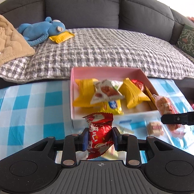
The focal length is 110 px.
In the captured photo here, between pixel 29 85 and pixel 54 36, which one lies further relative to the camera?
pixel 54 36

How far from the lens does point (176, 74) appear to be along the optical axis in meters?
0.464

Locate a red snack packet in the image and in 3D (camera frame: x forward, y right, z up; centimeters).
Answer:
[100, 134], at (12.9, 0.3, -4.5)

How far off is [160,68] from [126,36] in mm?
319

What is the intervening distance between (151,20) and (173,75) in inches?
24.13

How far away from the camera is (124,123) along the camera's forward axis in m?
0.268

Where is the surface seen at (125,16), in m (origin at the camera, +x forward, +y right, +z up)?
(0.709, 0.222, 0.651)

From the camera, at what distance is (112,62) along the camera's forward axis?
0.400m

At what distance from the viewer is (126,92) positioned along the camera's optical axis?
0.298 metres

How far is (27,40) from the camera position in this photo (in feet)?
1.574

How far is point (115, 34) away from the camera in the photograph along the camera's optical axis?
625 mm

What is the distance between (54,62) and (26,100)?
6.59 inches

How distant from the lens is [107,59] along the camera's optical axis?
0.403 meters

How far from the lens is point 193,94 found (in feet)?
2.206

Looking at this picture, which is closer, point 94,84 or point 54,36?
point 94,84

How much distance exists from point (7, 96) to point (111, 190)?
0.416 metres

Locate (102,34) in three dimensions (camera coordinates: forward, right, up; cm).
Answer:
(58.9, 3.0, 36.9)

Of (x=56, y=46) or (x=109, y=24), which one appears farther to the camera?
(x=109, y=24)
